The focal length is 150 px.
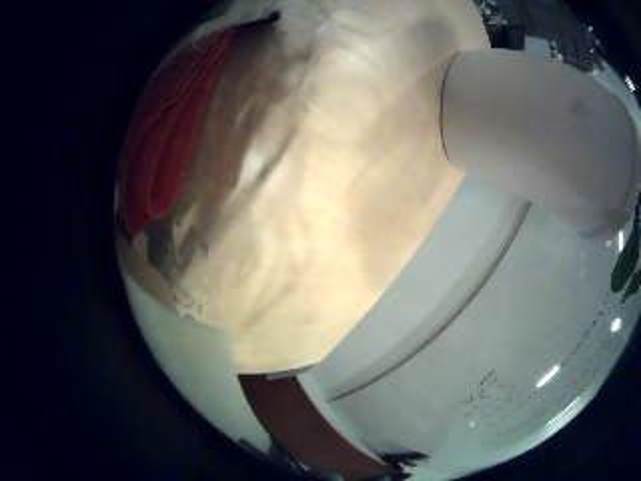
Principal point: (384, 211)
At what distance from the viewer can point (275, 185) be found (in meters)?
0.078

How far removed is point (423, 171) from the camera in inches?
6.48

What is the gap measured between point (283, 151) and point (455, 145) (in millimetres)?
158

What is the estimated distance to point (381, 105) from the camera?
96mm

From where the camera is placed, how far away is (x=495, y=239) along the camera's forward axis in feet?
1.777

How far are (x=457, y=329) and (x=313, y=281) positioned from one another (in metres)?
0.689

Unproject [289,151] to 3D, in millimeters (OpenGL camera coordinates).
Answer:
(-56, 35, -75)

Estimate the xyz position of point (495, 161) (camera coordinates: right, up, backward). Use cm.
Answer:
(10.5, 4.8, -11.7)

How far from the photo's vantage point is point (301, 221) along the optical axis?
0.101 m

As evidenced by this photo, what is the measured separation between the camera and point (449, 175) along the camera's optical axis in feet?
0.688

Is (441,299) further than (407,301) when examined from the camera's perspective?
No

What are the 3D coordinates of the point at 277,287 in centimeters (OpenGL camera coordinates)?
(-9.8, -6.9, -10.9)

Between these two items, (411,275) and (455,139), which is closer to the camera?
(455,139)

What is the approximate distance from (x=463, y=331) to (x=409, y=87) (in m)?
0.793

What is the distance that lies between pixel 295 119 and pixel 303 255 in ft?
0.334

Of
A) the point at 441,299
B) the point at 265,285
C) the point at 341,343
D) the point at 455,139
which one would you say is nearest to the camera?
the point at 265,285

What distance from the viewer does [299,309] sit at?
140 mm

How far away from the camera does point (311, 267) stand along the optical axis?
12.6 cm

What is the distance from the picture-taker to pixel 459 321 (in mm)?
509

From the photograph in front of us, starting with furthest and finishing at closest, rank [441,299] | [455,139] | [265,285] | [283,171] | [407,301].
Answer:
1. [407,301]
2. [441,299]
3. [455,139]
4. [265,285]
5. [283,171]

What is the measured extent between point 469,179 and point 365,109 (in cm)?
72.4

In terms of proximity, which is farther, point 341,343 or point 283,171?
point 341,343

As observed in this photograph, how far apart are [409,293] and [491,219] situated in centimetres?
50.9
